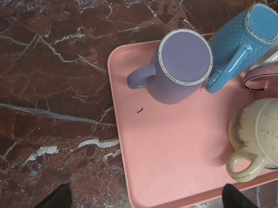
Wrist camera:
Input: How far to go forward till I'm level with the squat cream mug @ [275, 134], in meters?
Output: Looks like 0.095 meters.
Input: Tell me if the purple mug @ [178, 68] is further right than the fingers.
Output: yes
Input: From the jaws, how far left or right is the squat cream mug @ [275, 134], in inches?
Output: 6.5 inches to the right or so.
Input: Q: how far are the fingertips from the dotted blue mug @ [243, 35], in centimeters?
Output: 21.2 centimeters, roughly.
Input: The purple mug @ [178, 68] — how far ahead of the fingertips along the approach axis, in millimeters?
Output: 130 millimeters in the pointing direction.
